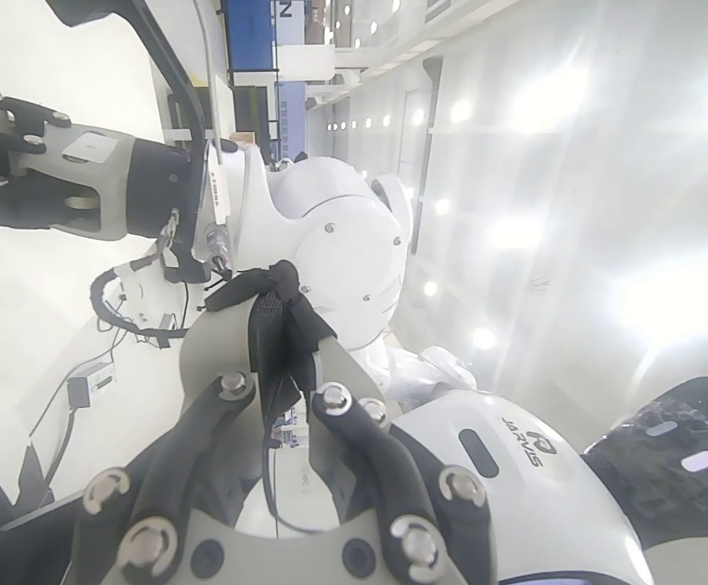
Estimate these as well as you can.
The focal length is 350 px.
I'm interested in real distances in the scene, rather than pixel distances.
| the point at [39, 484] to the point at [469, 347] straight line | 488 centimeters |
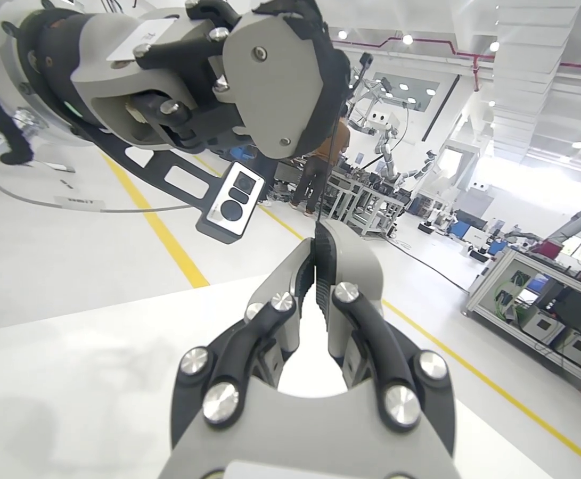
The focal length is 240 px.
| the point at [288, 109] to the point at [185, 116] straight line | 5 centimeters |
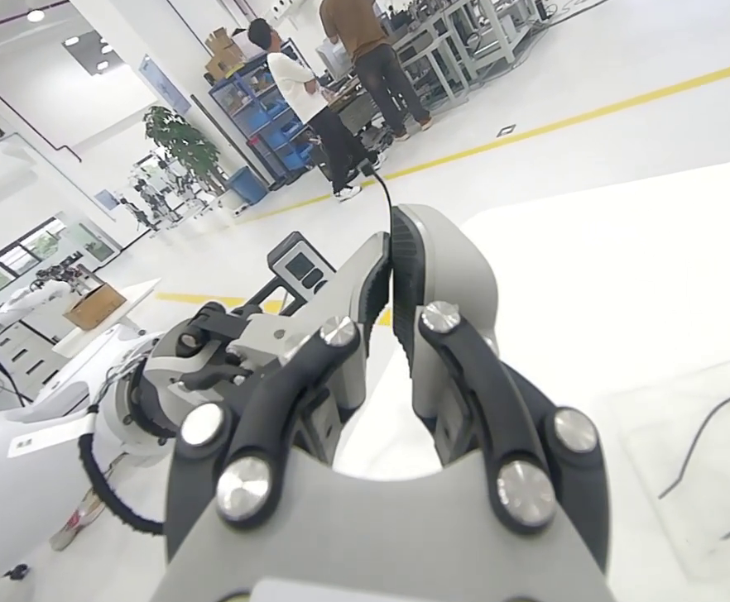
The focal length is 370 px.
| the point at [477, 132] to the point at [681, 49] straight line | 128 centimeters |
